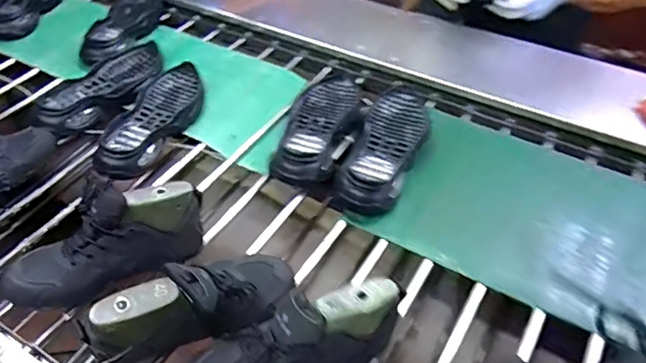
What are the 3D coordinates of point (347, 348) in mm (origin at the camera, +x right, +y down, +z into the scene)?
(25, 194, 610)

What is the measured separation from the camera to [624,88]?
4.027 ft

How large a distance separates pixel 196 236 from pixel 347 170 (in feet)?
0.948

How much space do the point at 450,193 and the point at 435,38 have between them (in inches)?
22.16

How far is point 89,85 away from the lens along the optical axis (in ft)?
3.325

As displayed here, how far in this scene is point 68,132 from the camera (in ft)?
3.083

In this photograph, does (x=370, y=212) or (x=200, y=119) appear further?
(x=200, y=119)

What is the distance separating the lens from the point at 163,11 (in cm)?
127.7

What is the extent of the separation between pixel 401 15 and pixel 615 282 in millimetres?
822

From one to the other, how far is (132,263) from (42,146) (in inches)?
12.98

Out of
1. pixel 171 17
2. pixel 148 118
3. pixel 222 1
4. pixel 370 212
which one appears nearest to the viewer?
pixel 370 212

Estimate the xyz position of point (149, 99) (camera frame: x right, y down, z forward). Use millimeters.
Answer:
(-331, -156, 974)

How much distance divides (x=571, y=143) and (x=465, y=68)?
12.83 inches

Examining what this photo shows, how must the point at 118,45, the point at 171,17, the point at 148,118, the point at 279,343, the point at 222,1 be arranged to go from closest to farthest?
the point at 279,343 → the point at 148,118 → the point at 118,45 → the point at 171,17 → the point at 222,1

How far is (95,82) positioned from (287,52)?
438 millimetres

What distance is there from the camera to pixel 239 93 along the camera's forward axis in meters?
1.111

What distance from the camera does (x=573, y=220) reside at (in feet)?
3.056

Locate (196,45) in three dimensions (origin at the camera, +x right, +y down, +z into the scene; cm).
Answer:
(-30.0, -31.5, 122.1)

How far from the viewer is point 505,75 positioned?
1295mm

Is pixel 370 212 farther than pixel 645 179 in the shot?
No

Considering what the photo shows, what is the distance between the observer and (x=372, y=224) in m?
0.849

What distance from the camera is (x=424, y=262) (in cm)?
79.9
